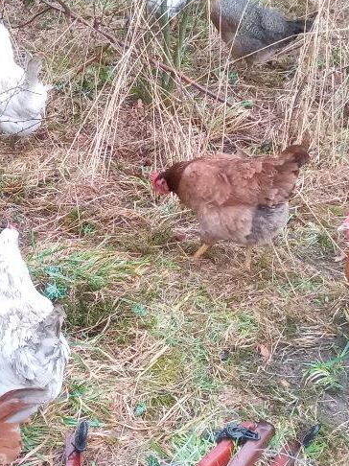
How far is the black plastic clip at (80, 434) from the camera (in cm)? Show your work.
Opposite edges: (83, 420), (79, 452)
True size ~ 14.6 cm
Size in pixels = sqrt((83 - 79)**2 + (452 - 420)**2) = 32 px
Focal length ~ 730 px
Depth = focal length * true size / size in pixels = 730 * 14.6 / 32 = 333.1 cm
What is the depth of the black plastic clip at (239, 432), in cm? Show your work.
Opposite edges: (216, 432), (258, 437)
True size ~ 19.4 cm
Size in pixels = sqrt((258 - 216)**2 + (437 - 432)**2) = 42 px
Depth = focal length * true size / size in pixels = 730 * 19.4 / 42 = 337.2 cm
